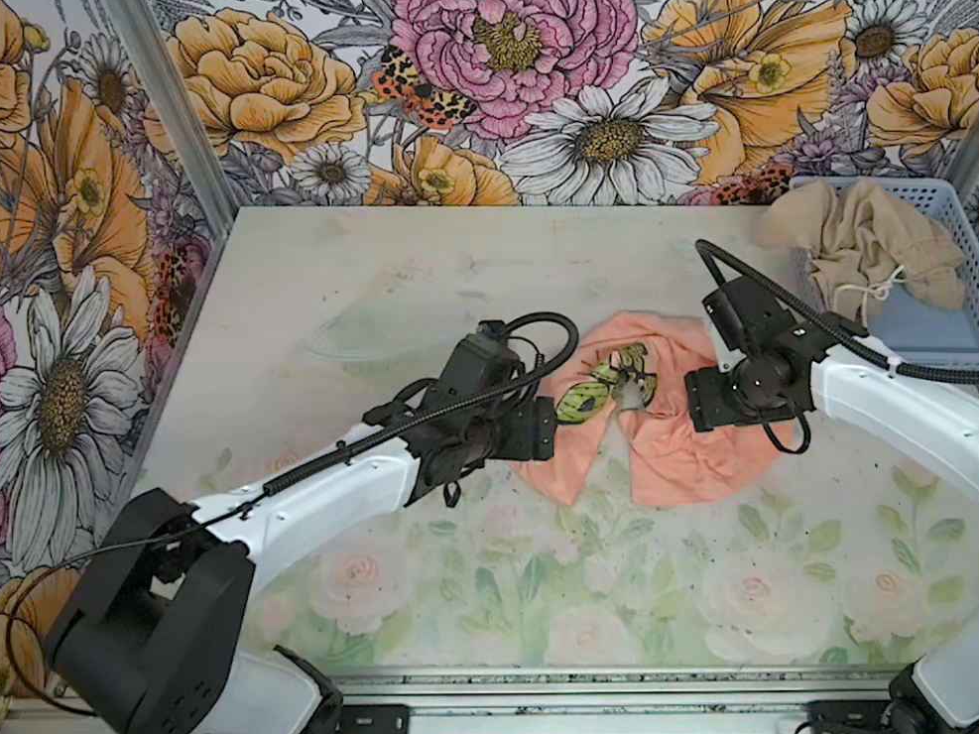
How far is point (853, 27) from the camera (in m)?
1.025
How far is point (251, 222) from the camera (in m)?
1.232
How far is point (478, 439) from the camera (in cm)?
72.0
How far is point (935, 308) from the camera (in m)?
1.108
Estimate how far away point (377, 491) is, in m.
0.580
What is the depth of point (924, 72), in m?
1.086
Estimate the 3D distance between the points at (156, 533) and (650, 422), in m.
0.612
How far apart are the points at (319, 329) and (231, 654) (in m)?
0.657
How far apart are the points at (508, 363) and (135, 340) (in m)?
0.610
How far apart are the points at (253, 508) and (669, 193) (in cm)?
90.9
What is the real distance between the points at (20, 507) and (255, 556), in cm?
51.3
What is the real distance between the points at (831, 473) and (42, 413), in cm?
92.5
